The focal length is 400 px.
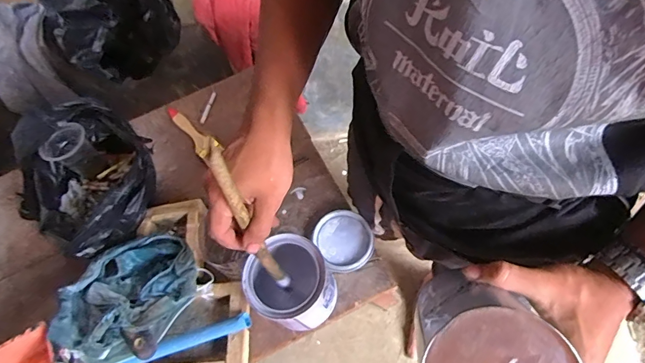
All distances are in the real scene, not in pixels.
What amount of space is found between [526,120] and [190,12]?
0.796 meters

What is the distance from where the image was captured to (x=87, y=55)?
697mm

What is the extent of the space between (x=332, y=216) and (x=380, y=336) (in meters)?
0.553

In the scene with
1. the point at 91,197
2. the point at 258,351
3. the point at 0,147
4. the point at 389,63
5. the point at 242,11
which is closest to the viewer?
the point at 389,63

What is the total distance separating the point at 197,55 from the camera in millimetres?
929

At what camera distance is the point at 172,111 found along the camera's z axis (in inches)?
28.82

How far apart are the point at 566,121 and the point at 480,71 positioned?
54 millimetres

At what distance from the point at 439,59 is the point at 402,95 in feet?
0.141

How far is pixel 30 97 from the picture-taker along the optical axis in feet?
2.984

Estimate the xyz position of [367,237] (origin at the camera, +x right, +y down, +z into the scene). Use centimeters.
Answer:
(7.1, 8.6, 61.7)

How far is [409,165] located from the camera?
1.076 feet

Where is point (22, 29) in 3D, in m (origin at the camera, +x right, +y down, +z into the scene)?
(-0.631, -0.322, 0.844)

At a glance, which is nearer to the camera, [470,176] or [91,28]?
[470,176]

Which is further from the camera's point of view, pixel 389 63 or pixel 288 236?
pixel 288 236

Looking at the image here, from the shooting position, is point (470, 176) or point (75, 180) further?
point (75, 180)

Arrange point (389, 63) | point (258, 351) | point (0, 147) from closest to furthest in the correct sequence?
point (389, 63)
point (258, 351)
point (0, 147)

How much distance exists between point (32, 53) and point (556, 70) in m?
1.027

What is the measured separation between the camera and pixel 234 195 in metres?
0.344

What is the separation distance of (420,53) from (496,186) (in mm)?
105

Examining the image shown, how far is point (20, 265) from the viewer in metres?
0.675

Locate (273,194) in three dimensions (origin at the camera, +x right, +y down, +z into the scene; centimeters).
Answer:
(-4.5, 1.2, 36.9)

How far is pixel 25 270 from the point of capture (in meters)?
0.670

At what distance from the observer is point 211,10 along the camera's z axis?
82.6 cm
